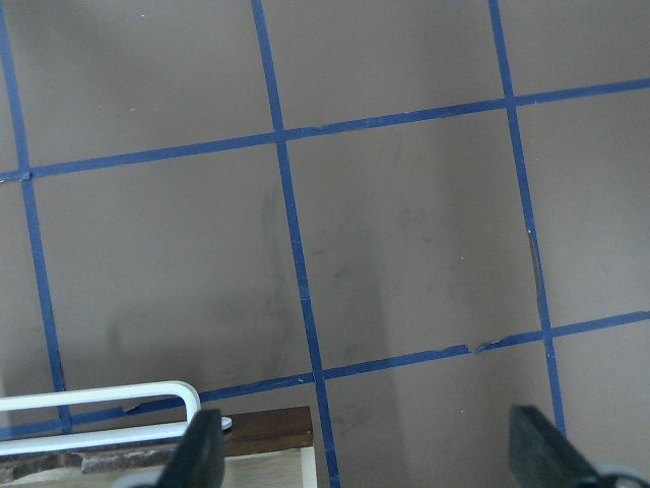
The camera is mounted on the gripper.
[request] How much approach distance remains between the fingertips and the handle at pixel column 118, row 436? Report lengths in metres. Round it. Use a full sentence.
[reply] The axial distance from the jaws to the handle at pixel column 118, row 436 is 0.14m.
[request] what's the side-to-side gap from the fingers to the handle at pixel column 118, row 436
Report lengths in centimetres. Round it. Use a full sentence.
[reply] The TCP must translate sideways to align with the handle at pixel column 118, row 436, by 15cm left.
